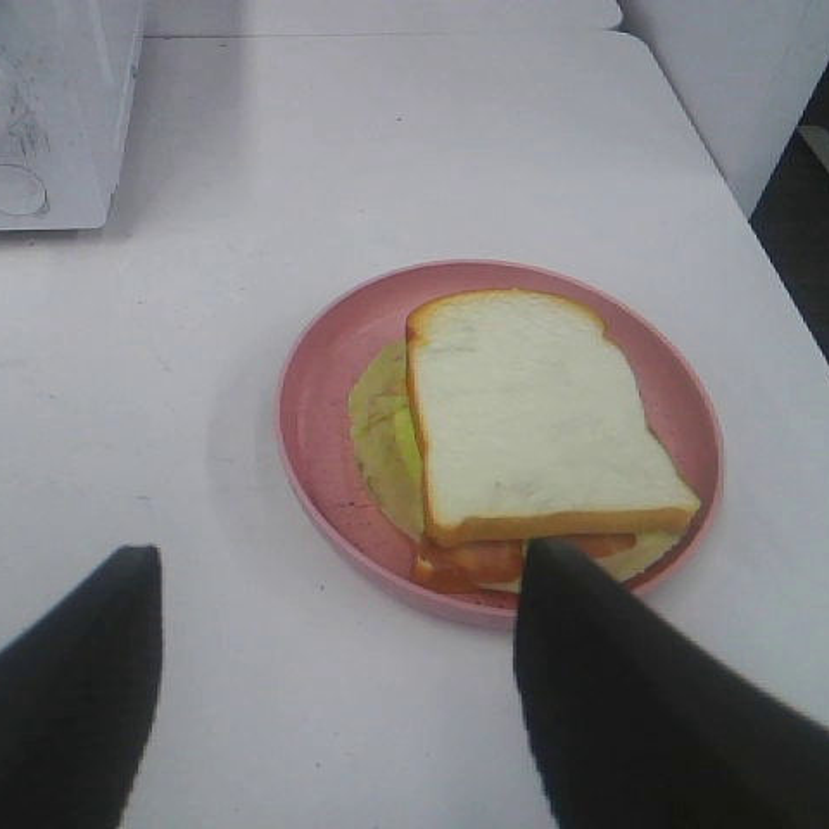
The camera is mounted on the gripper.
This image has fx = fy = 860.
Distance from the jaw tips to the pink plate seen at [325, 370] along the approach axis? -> Still 31.6 cm.
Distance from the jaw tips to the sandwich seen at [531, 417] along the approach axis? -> Still 24.3 cm.
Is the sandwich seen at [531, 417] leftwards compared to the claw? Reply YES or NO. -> NO
